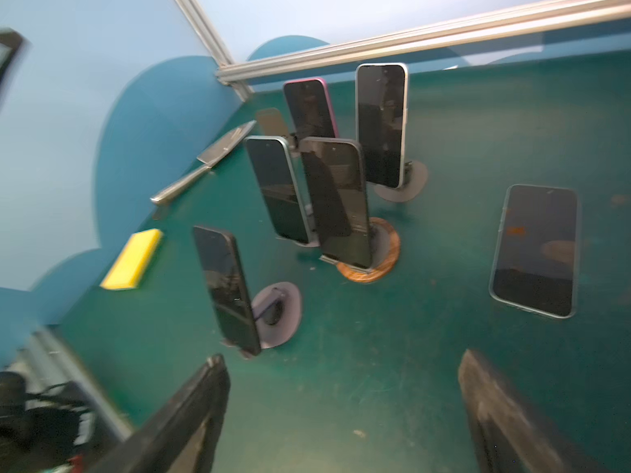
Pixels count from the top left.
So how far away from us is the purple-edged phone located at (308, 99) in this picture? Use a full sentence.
From the viewpoint of this photo, the purple-edged phone located at (308, 99) is 0.381 m away.

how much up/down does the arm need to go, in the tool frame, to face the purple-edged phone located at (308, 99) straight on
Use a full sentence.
Aligning the fingers with the purple-edged phone located at (308, 99), as seen in the wrist camera, takes a vertical move of 0.043 m up.

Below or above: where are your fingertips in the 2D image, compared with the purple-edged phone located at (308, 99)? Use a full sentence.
The fingertips appear below the purple-edged phone located at (308, 99) in the 2D image.

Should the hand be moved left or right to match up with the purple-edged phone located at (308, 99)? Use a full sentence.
In the photo, the purple-edged phone located at (308, 99) is found to the left of the gripper.

